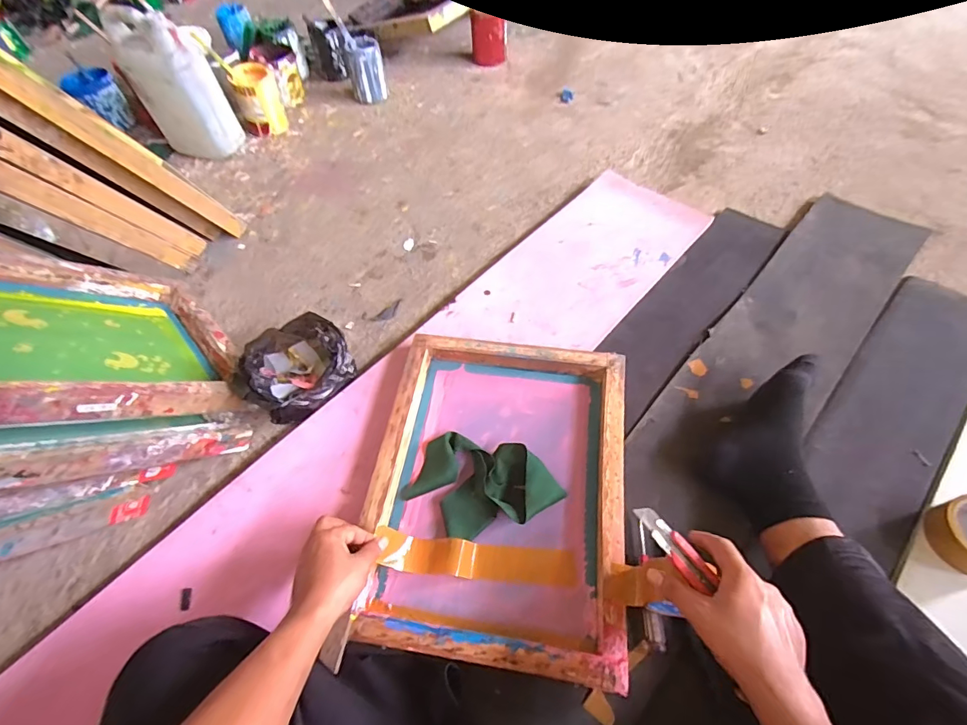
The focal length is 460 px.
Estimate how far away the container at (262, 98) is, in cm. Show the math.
Opposite edges: (246, 61), (271, 135)
True size ~ 20.1 cm
Size in pixels = sqrt((271 - 246)**2 + (135 - 61)**2) = 78 px
Depth = focal length * true size / size in pixels = 460 * 20.1 / 78 = 118.5 cm
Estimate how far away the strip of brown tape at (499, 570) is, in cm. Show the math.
Opposite edges: (383, 547), (649, 586)
True size ~ 35.2 cm
Size in pixels = sqrt((649 - 383)**2 + (586 - 547)**2) = 269 px
Depth = focal length * true size / size in pixels = 460 * 35.2 / 269 = 60.2 cm
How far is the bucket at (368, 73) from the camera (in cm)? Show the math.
Opposite edges: (359, 34), (371, 104)
True size ~ 20.2 cm
Size in pixels = sqrt((371 - 359)**2 + (104 - 34)**2) = 71 px
Depth = focal length * true size / size in pixels = 460 * 20.2 / 71 = 130.9 cm
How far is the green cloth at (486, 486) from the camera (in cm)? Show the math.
Opposite edges: (399, 495), (566, 494)
True size ~ 24.5 cm
Size in pixels = sqrt((566 - 399)**2 + (495 - 494)**2) = 167 px
Depth = focal length * true size / size in pixels = 460 * 24.5 / 167 = 67.5 cm
